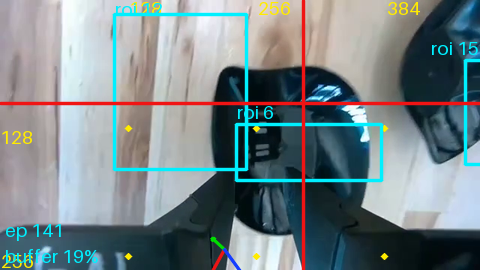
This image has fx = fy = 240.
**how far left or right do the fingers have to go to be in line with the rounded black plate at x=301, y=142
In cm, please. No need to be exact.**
Right: 2 centimetres.

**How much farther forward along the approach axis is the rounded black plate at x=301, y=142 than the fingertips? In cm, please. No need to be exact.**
1 centimetre.

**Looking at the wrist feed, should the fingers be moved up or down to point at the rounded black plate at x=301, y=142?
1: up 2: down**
1: up

